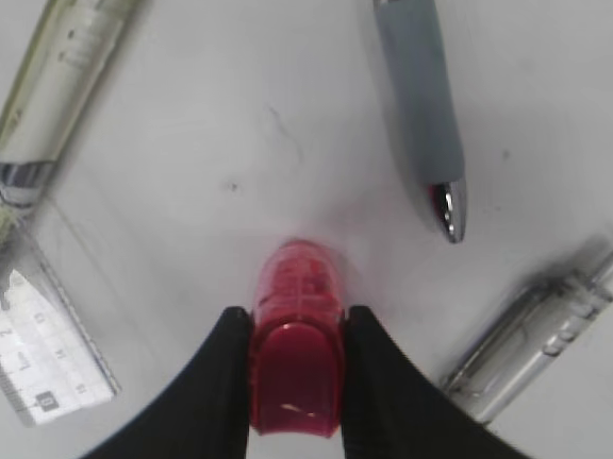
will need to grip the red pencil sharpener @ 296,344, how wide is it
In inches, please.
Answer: 0.7 in
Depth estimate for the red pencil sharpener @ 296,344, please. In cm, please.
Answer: 10.0 cm
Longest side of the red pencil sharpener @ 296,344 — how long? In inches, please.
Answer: 1.8 in
